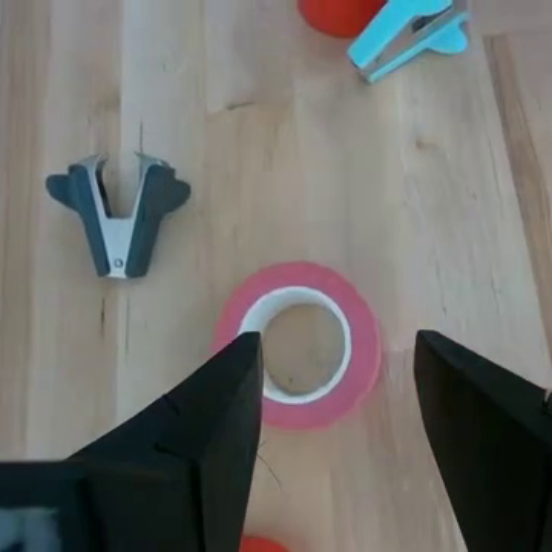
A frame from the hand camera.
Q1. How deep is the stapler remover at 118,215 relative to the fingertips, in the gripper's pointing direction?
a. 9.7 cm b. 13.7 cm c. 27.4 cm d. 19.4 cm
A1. b

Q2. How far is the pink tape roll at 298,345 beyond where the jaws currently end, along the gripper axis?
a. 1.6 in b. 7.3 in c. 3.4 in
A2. c

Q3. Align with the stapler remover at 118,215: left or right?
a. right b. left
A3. b

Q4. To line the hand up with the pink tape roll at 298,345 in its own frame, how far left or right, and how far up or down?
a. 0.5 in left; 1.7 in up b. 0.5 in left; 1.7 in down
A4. b

